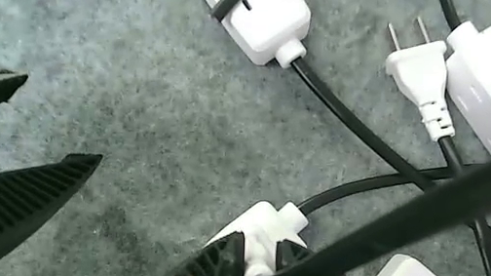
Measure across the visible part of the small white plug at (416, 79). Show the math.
True span ≈ 1.9 cm
Edges: (396, 82), (446, 77)
Apparent span = √((446 - 396)² + (82 - 77)²) = 50 px
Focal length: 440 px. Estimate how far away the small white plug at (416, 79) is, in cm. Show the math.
Depth = focal length · true span / apparent span = 440 · 1.9 / 50 = 16.7 cm
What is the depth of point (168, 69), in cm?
18.3
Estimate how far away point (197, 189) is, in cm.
18.0
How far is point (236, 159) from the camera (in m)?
0.181
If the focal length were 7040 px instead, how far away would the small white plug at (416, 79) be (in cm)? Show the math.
Depth = focal length · true span / apparent span = 7040 · 1.9 / 50 = 267.5 cm
